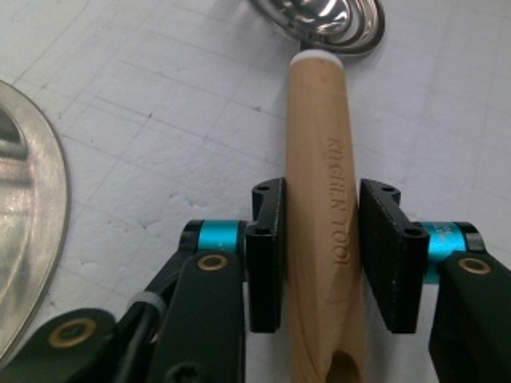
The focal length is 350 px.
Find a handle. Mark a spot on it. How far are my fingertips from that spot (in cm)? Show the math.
Where the fingertips would meet: at (318, 214), depth ≈ 11.4 cm
Handle: at (324, 299), depth ≈ 7.4 cm
Forward = object depth - fingertip depth = 7.4 - 11.4 = -4.0 cm
Right of the fingertips ≈ -0.2 cm
Down from the fingertips ≈ 1.6 cm
Distance = √(forward² + right² + down²) = √((-4.0)² + (-0.2)² + 1.6²) = 4.3 cm
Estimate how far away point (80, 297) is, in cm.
10.1
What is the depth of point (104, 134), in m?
0.125
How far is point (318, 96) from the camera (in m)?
0.101
